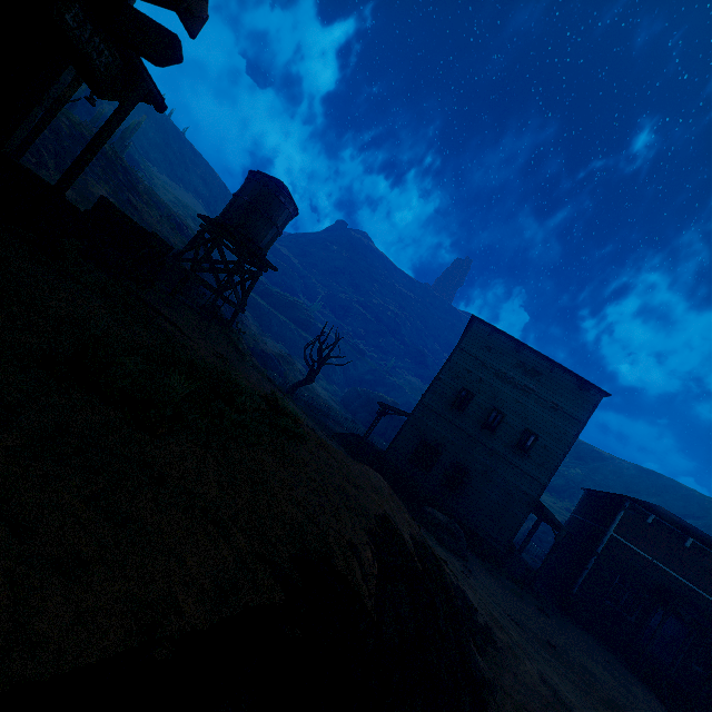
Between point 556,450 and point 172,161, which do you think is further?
point 172,161

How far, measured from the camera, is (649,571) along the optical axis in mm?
18531

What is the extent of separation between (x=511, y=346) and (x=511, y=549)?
1115 cm

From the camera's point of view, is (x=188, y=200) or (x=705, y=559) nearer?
(x=705, y=559)

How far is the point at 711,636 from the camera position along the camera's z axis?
15750 mm

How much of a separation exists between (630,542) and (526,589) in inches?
255

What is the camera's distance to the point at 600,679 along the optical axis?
12492 mm

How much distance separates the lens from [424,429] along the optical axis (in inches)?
814

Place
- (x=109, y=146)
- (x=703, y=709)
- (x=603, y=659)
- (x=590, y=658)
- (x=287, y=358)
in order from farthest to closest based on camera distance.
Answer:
(x=287, y=358) → (x=109, y=146) → (x=703, y=709) → (x=603, y=659) → (x=590, y=658)

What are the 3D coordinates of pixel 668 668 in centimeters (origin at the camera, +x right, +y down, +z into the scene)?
(1529, 1529, 1744)

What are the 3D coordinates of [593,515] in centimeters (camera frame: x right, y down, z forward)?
(1513, 1017, 2267)

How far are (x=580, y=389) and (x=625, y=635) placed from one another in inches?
493

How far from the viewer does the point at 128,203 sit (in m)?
23.1

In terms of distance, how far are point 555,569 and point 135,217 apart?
35.3 metres

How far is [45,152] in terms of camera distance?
58.2 feet

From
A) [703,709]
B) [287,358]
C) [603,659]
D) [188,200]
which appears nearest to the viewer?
[603,659]

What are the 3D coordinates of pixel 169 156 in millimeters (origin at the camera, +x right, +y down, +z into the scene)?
(-38309, -41054, 73188)

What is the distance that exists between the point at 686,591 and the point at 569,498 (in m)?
40.7

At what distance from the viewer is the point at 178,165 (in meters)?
75.5

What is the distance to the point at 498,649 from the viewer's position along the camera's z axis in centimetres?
885

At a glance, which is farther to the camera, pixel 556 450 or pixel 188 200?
pixel 188 200

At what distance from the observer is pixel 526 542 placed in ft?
69.9

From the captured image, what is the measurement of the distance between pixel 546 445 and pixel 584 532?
25.7 ft
